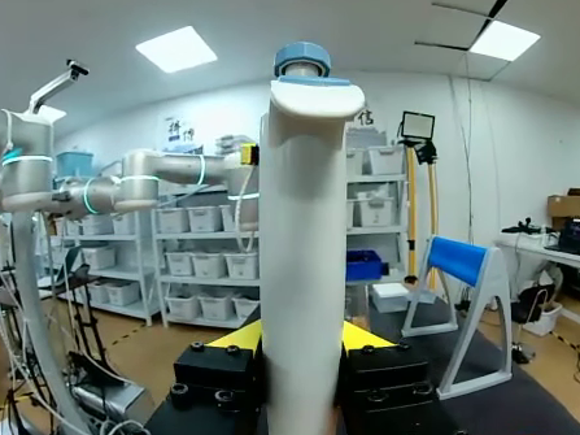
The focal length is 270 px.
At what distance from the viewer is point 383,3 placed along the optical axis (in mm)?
1496

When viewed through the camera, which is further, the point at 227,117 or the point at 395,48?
the point at 227,117

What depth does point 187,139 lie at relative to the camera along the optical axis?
9.688ft

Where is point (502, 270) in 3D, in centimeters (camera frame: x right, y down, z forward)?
(34.3, 8.5, 33.9)

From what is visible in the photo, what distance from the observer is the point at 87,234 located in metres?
2.65

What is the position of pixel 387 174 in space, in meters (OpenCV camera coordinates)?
(0.790, -0.353, 2.118)

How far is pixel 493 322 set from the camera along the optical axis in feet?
6.30

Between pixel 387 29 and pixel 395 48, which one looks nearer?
pixel 387 29

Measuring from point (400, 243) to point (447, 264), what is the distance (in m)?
2.16

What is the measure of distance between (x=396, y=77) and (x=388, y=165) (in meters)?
1.27

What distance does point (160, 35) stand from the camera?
1.75 metres

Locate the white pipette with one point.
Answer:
(304, 296)

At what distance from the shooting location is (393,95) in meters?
2.58

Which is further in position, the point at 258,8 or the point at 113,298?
the point at 113,298

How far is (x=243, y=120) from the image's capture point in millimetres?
2844

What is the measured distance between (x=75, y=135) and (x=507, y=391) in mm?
5198

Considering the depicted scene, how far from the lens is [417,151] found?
227.1cm

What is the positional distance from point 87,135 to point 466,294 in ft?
18.14
